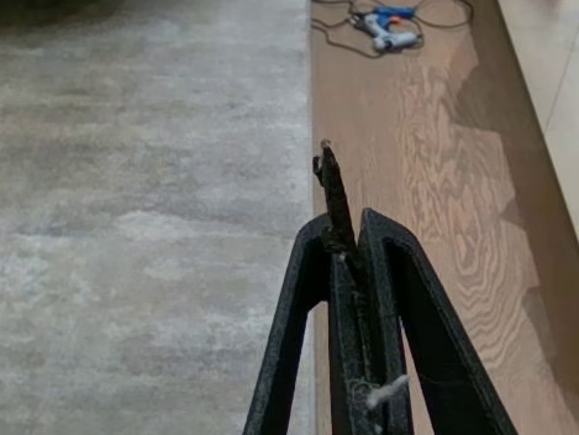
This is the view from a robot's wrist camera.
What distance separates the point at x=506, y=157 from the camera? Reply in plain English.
In camera coordinates, the point at x=506, y=157 has a depth of 1.75 m.

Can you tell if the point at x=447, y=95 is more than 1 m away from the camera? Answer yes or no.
Yes.

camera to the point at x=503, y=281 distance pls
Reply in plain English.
From the lens, the point at x=503, y=281 is about 1.49 m away.

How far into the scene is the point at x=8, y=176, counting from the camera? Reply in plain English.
In camera coordinates, the point at x=8, y=176 has a depth of 1.65 m.

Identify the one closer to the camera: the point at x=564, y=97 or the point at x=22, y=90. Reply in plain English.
Comparing the point at x=564, y=97 with the point at x=22, y=90, the nearer to the camera is the point at x=564, y=97.

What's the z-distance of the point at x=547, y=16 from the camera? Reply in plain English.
The distance from the camera to the point at x=547, y=16 is 1.65 m.

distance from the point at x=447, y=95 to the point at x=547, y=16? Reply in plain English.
The 3D distance between the point at x=447, y=95 and the point at x=547, y=16 comes to 0.32 m.

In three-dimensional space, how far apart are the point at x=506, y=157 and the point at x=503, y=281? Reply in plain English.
The distance of the point at x=506, y=157 from the point at x=503, y=281 is about 0.37 m.

